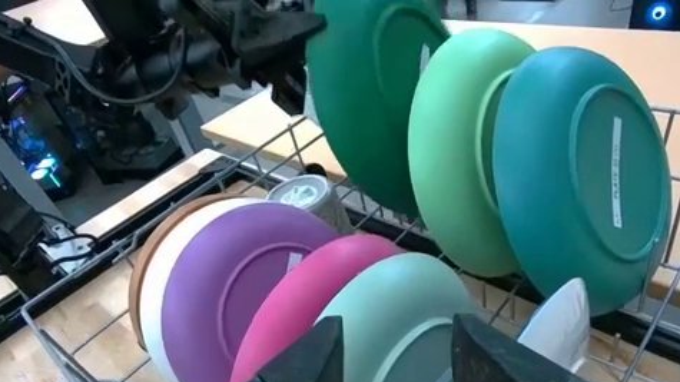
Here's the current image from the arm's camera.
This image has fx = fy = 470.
Q: lateral offset of the purple plate at (261, 238) from the end effector's fingertips.
Answer:
Left 9.4 centimeters
how far do I still have to push forward to be even with the dark green plate at (378, 42)
Answer:
Approximately 36.8 centimeters
I need the approach-axis distance from the fingertips to the purple plate at (261, 238).
Answer:
Approximately 26.7 centimeters
In the picture from the camera on the wrist, what's the up/down difference between the dark green plate at (378, 42) and the gripper's direction line?
Answer:
Up 9.0 centimeters
